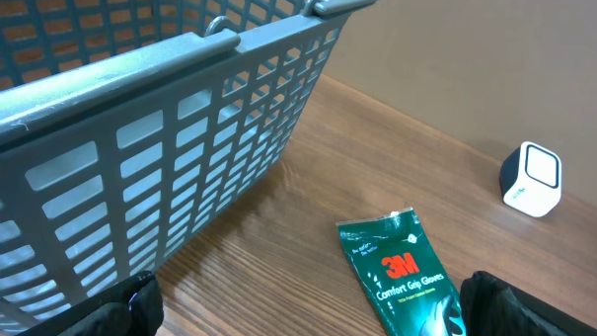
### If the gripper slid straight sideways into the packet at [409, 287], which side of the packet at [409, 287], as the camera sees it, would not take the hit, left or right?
right

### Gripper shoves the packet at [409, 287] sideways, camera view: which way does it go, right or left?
right

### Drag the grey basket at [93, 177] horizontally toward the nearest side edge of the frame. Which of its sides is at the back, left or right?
right

